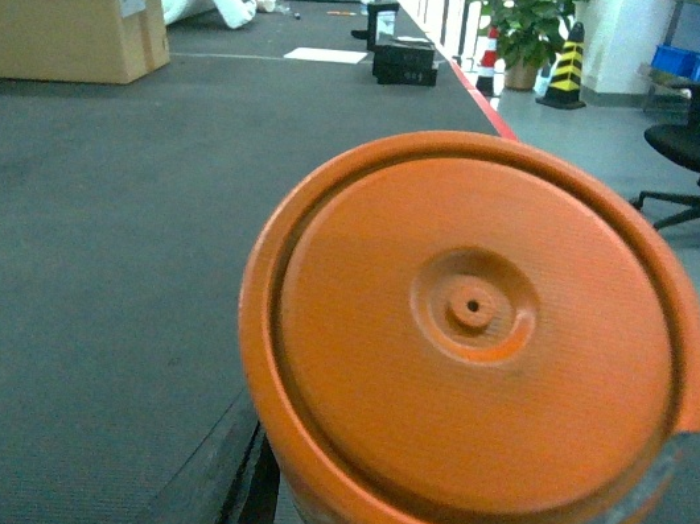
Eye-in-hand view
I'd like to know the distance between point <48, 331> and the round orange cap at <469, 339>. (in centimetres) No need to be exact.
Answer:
The distance is about 46 centimetres.
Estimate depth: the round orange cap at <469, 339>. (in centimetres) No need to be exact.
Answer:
The depth is 6 centimetres.
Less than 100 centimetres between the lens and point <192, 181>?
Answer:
Yes
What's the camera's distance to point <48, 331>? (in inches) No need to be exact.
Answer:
Roughly 17 inches from the viewpoint.
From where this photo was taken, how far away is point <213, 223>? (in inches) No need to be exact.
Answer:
About 24 inches from the camera.
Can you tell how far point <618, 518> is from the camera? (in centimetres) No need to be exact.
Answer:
6 centimetres, roughly.
